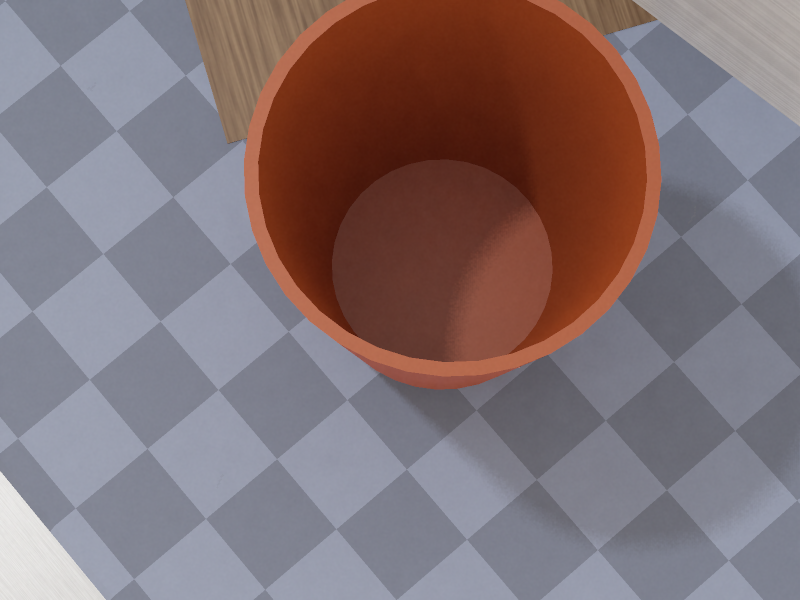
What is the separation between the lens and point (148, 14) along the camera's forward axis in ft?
1.89

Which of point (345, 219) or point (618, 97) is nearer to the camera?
point (618, 97)

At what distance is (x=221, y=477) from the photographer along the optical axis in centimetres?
55.1

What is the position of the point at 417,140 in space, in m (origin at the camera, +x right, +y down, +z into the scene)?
(0.004, -0.039, 0.550)

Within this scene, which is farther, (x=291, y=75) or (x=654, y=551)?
(x=654, y=551)

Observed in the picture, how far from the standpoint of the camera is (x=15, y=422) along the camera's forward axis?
0.55m

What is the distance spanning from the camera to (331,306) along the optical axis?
53.1cm

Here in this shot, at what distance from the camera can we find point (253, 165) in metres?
0.47

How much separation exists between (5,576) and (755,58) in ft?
2.67

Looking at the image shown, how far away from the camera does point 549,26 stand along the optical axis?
1.574 feet

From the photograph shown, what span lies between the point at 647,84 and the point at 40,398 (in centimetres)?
17.3

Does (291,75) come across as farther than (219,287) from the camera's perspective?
No

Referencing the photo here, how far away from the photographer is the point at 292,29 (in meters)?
0.57

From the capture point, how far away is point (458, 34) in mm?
497

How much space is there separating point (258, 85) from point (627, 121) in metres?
0.13

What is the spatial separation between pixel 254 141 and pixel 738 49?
146 millimetres

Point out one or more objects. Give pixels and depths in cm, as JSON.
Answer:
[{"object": "cup", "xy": [452, 182], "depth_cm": 56.2}]

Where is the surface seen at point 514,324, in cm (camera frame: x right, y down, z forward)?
(2.8, 0.6, 55.5)
